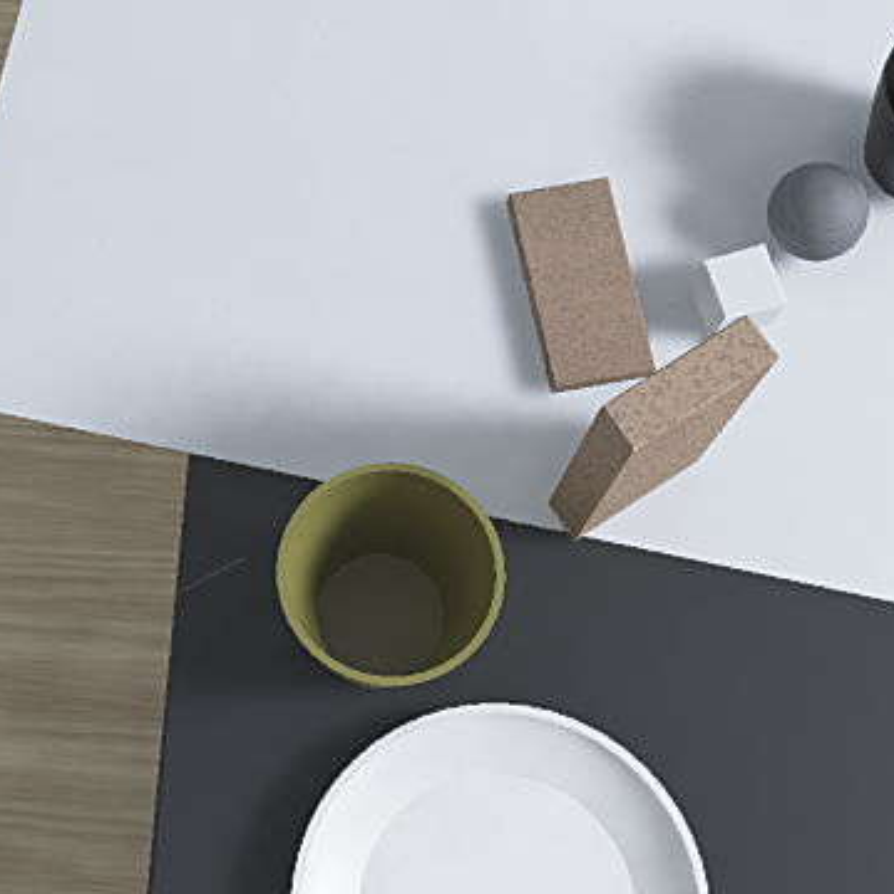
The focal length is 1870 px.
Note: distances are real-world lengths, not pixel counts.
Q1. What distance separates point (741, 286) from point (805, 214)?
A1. Approx. 1.5 in.

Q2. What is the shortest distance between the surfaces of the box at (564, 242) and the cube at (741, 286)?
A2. Approx. 0.9 in.

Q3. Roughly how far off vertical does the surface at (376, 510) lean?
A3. Approx. 8 deg.

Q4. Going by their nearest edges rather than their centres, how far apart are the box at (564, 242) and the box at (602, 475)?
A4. Approx. 0.8 in.

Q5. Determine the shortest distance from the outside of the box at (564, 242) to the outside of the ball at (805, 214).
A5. Approx. 2.3 in.

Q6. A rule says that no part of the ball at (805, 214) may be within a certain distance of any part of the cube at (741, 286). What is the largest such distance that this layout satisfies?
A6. Approx. 0.4 in.

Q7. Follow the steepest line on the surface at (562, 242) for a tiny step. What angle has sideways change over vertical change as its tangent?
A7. Approx. 90 deg.

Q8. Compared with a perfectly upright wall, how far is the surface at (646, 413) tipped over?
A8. Approx. 90 deg.

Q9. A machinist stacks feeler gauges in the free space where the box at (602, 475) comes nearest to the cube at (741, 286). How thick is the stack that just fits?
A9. Approx. 1.6 in.

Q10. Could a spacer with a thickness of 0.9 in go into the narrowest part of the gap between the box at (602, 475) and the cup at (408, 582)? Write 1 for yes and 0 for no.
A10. 1

